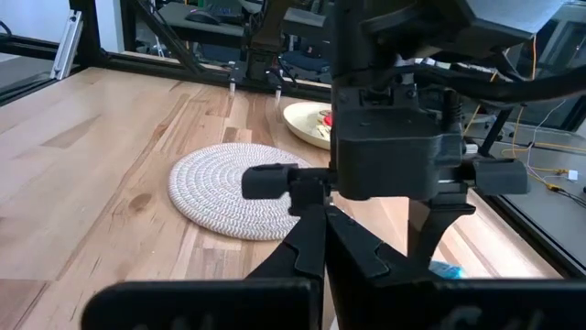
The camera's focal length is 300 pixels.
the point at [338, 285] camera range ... 8.1 cm
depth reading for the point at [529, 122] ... 379.5 cm
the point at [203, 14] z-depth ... 117.0 cm
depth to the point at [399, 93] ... 17.3 cm
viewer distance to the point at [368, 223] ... 36.1 cm
